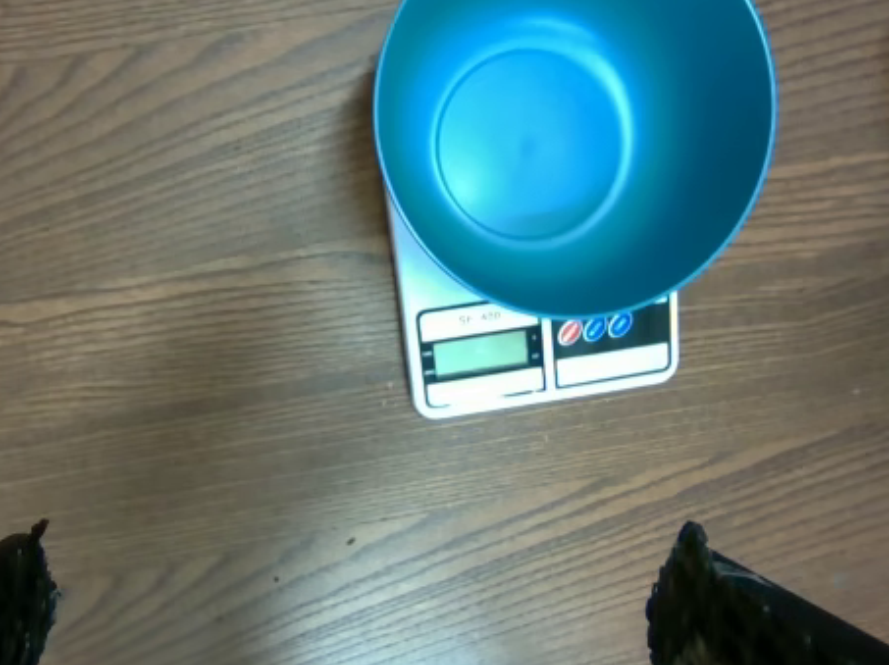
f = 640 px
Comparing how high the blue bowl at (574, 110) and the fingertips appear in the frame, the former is higher.
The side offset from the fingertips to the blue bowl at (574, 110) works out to 10.5 cm right.
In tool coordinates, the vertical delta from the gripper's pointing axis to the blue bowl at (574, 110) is 3.8 cm up.
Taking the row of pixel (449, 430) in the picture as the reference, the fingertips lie below it.
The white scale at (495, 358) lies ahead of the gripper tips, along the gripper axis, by 24.1 cm.
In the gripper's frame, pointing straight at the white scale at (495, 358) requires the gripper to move down.
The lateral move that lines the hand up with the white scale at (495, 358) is 7.1 cm right.
